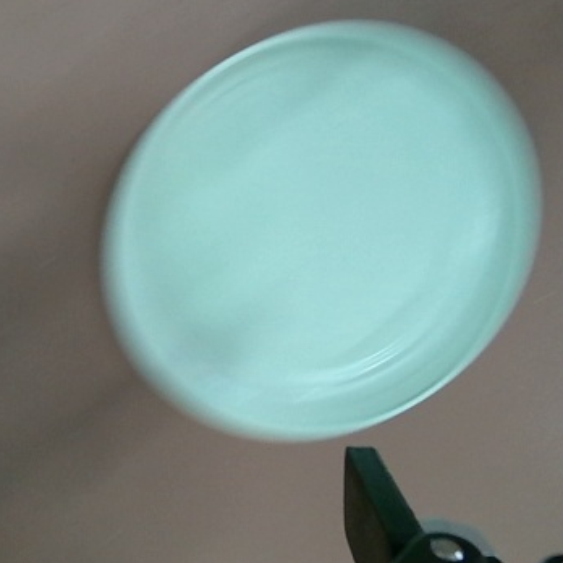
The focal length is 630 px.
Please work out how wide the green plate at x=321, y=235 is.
22.8 centimetres
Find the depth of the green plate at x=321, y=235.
30.8 centimetres
